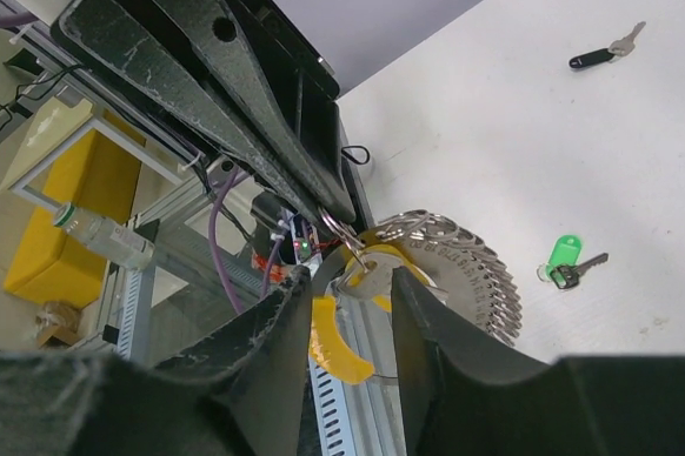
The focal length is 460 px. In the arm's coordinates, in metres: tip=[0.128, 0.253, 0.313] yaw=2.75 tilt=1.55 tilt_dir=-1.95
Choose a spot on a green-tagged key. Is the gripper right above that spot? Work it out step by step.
Green-tagged key: pixel (567, 250)
Spot straight below the gripper: (561, 444)
Gap right in the picture ≈ 0.049 m
Gap up in the picture ≈ 0.161 m
Picture right, in the arm's axes = (cos(yaw), sin(yaw)) = (cos(2.75), sin(2.75)) = (-0.924, 0.382)
Picture up, in the arm's axes = (-sin(yaw), cos(yaw)) = (-0.382, -0.924)
Move = gap right × picture right + gap up × picture up = 0.049 × (-0.924, 0.382) + 0.161 × (-0.382, -0.924) = (-0.107, -0.130) m
Goal = tip + move = (0.128, 0.253) + (-0.107, -0.130) = (0.021, 0.123) m
Length of the move = √((-0.107)² + (-0.130)²) = 0.168 m
Lined up (within 0.02 m)? 0.168 ≥ 0.02, so no
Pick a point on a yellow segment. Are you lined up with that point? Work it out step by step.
Yellow segment: pixel (332, 354)
Spot straight below the gripper: (561, 444)
Gap right in the picture ≈ -0.031 m
Gap up in the picture ≈ -0.009 m (measured in the arm's xy plane; from this camera angle, the point appears above the landing spot)
Picture right, in the arm's axes = (cos(yaw), sin(yaw)) = (cos(2.75), sin(2.75)) = (-0.924, 0.382)
Picture up, in the arm's axes = (-sin(yaw), cos(yaw)) = (-0.382, -0.924)
Move = gap right × picture right + gap up × picture up = -0.031 × (-0.924, 0.382) + (-0.009) × (-0.382, -0.924) = (0.032, -0.004) m
Goal = tip + move = (0.128, 0.253) + (0.032, -0.004) = (0.160, 0.249) m
Length of the move = √(0.032² + (-0.004)²) = 0.032 m
Lined up (within 0.02 m)? 0.032 ≥ 0.02, so no
